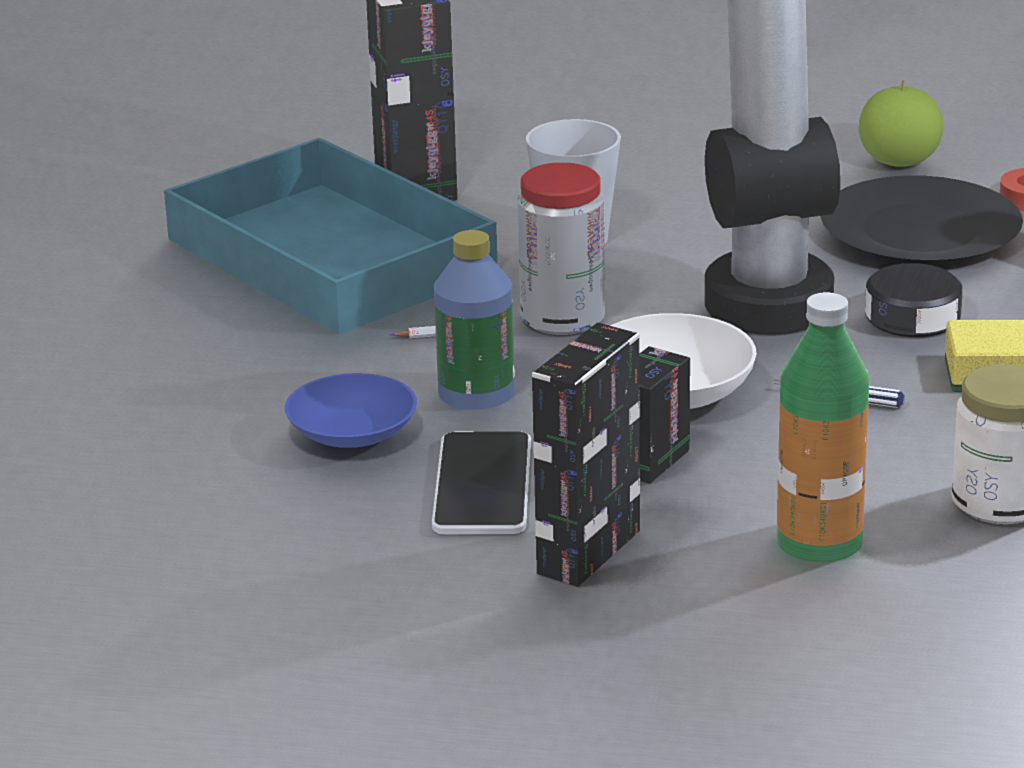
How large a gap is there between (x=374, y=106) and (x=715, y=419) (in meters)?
0.581

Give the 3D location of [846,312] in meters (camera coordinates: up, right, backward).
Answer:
(0.053, 0.246, -2.008)

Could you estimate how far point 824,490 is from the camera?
6.724ft

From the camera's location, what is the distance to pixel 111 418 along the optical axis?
2307 mm

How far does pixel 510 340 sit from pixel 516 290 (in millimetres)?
212

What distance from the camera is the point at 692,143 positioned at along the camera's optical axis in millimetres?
2790

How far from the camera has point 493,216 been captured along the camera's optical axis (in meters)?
2.646

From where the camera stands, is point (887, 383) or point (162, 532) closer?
point (162, 532)

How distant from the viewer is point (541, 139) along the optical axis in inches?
101.43

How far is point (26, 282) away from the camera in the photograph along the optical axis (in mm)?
2542

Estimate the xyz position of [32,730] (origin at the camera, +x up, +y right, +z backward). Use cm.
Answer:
(-24.3, -33.6, -191.1)

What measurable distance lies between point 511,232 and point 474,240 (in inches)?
13.97

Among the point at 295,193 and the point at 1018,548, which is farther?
the point at 295,193

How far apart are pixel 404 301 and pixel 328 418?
8.53 inches

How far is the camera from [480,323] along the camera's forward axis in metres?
2.267

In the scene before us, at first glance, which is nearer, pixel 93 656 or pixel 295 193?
pixel 93 656

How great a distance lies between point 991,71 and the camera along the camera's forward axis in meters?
2.942
